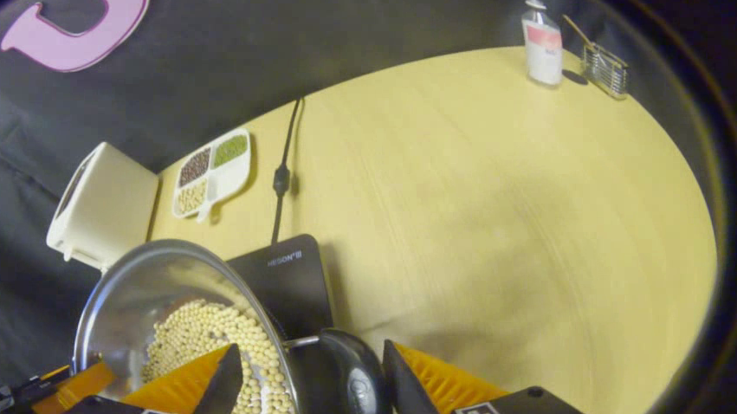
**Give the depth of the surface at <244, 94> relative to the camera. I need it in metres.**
0.397 metres.

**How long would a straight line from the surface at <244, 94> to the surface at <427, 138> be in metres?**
0.301 metres.

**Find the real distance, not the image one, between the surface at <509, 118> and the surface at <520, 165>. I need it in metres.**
0.091 metres.

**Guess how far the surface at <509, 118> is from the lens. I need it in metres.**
0.321 metres.

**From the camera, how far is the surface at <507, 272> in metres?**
0.226 metres.

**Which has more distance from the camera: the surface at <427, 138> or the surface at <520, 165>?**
The surface at <427, 138>.

